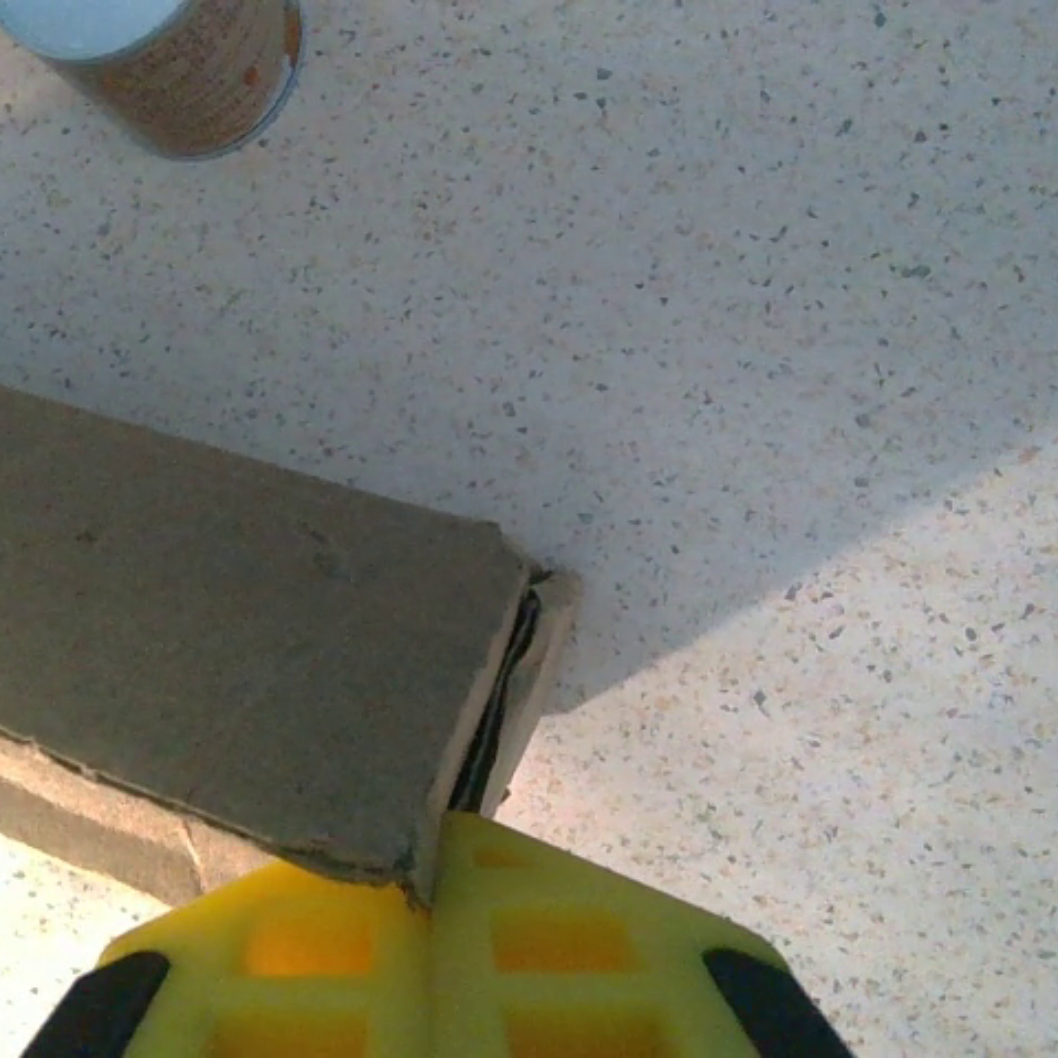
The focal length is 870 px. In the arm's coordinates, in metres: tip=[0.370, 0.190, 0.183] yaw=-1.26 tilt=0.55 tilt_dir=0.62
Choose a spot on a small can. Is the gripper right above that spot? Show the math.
Small can: pixel (192, 76)
Going straight down, the gripper lands at: (537, 686)
Error right in the image ≈ -0.091 m
Error up in the image ≈ 0.177 m
Image right, in the arm's axes = (cos(yaw), sin(yaw)) = (cos(-1.26), sin(-1.26)) = (0.306, -0.952)
Image up, in the arm's axes = (-sin(yaw), cos(yaw)) = (0.952, 0.306)
Move = error right × image right + error up × image up = -0.091 × (0.306, -0.952) + 0.177 × (0.952, 0.306) = (0.141, 0.141) m
Goal = tip + move = (0.370, 0.190) + (0.141, 0.141) = (0.511, 0.331) m
Length of the move = √(0.141² + 0.141²) = 0.199 m
Lined up (within 0.02 m)? 0.199 ≥ 0.02, so no
